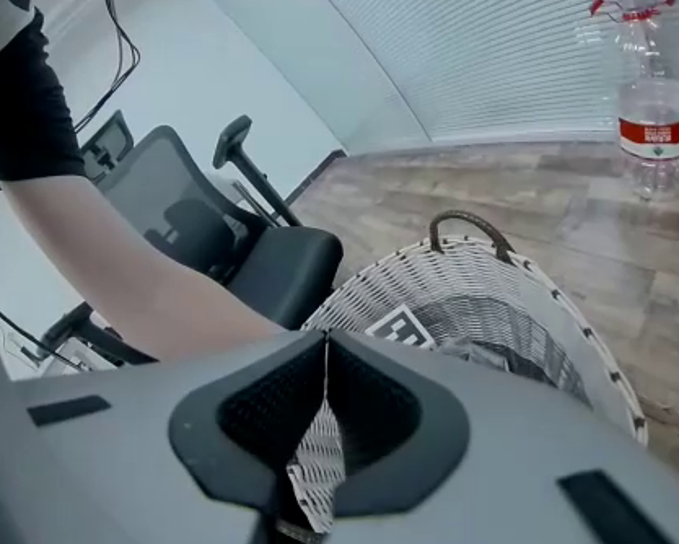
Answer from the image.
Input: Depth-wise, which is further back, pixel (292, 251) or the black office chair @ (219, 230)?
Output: The black office chair @ (219, 230).
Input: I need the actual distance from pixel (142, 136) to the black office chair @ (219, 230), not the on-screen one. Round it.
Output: Approximately 193 cm.
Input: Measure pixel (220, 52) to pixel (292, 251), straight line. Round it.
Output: Approximately 236 cm.
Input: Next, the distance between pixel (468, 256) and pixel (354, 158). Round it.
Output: Approximately 200 cm.
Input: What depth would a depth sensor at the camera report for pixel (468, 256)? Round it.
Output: Approximately 34 cm.
